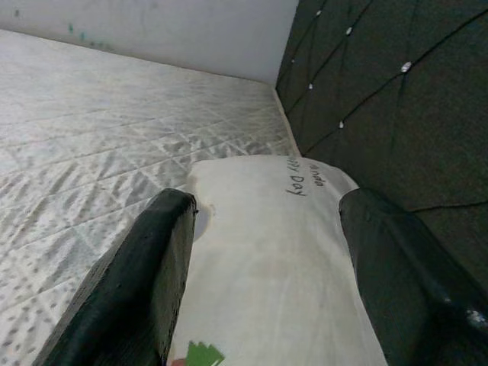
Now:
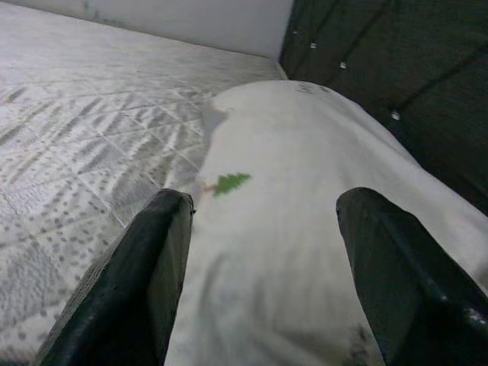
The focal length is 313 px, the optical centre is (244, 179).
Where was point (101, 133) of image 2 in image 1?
[72, 220]
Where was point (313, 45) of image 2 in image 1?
[311, 86]
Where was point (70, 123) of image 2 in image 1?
[37, 210]
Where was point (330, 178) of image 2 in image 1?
out of view
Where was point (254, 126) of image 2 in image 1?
[232, 261]
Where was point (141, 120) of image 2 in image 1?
[119, 193]
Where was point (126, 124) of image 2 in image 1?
[102, 203]
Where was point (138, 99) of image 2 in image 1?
[118, 161]
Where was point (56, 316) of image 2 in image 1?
out of view
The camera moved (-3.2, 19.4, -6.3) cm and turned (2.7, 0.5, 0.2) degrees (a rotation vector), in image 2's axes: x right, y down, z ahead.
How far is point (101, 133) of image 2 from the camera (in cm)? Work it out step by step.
Same point in image 1: (72, 220)
Lens distortion: small
With the camera's turn undone = (72, 220) rotated by (-2.7, -0.5, -0.2) degrees = (67, 236)
Parallax in y = 236 - 133 = 103 px
Pixels from centre = 236 - 179 = 57 px
Depth = (focal length * move down - pixels from centre * move ahead) / parallax = (313 * 19.4 - 57 * (-6.3)) / 103 = (6072.2 - (-359.1)) / 103 = 6431.3 / 103 = 62.4 cm
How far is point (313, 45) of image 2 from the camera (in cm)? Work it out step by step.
Same point in image 1: (311, 86)
Lens distortion: small
With the camera's turn undone = (311, 86) rotated by (-2.7, -0.5, -0.2) degrees = (307, 102)
Parallax in y = 102 - 45 = 57 px
Pixels from centre = 102 - 179 = -77 px
Depth = (focal length * move down - pixels from centre * move ahead) / parallax = (313 * 19.4 - (-77) * (-6.3)) / 57 = (6072.2 - 485.1) / 57 = 5587.1 / 57 = 98.0 cm
